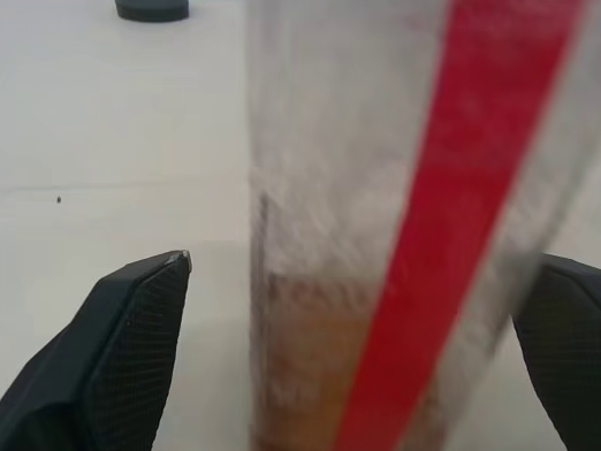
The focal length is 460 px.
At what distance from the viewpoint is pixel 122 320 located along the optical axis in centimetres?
6.7

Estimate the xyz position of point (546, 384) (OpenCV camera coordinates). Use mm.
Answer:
(42, 27, 74)

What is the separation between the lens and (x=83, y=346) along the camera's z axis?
6.2 centimetres

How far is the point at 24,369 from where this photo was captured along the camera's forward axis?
6.1cm

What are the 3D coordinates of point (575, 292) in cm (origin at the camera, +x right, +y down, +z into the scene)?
(4.6, 1.1, 7.3)

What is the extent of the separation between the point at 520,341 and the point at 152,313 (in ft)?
0.222

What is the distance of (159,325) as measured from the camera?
0.079 meters

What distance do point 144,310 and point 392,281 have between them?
41mm

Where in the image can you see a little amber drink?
(297,428)

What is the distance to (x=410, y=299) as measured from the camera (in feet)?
0.208

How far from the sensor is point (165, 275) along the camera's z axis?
8.3cm

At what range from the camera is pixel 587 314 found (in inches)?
2.76

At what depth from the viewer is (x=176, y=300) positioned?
0.285 ft

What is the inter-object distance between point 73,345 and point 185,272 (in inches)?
1.22
